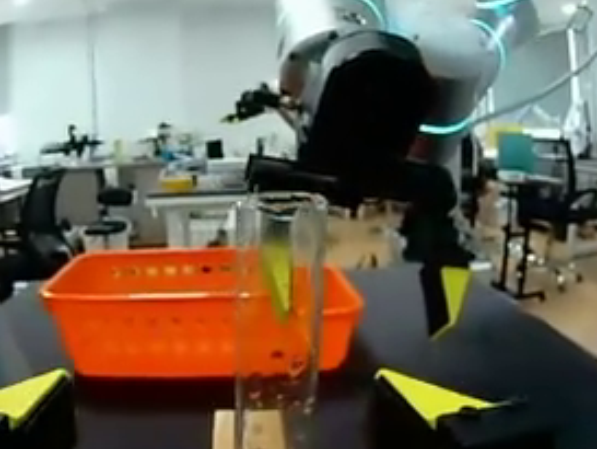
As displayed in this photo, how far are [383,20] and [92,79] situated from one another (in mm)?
5086

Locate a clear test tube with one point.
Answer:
(276, 316)

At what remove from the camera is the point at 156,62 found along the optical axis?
4.736 metres

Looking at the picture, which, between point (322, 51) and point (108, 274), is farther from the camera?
point (108, 274)

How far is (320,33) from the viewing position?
0.325m

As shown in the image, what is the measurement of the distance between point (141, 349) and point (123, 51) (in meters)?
5.052

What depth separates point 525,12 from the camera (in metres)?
0.603

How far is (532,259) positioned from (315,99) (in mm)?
3357

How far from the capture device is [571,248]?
11.014ft

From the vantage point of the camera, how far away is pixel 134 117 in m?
4.792

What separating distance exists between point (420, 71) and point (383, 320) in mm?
352

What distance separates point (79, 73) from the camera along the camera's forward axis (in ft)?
15.163

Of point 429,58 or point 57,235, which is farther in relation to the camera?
point 57,235

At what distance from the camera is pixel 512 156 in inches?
96.80

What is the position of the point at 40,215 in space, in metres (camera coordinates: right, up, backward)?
(-1.306, 0.037, -2.109)

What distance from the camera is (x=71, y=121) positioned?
15.401 ft

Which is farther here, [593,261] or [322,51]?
[593,261]

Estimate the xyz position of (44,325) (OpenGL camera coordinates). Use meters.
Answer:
(-0.303, -0.127, -0.495)
